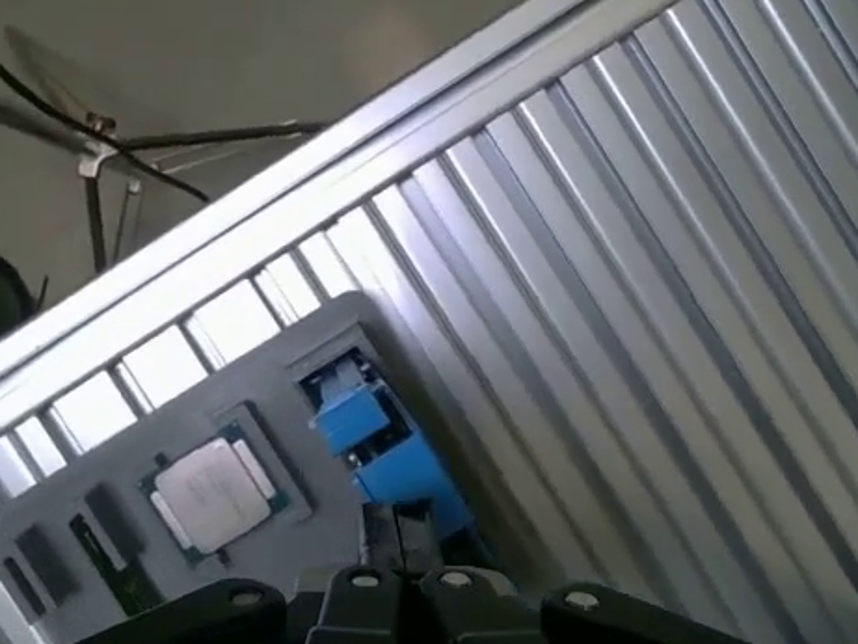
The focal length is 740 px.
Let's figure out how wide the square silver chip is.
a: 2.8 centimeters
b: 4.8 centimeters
b
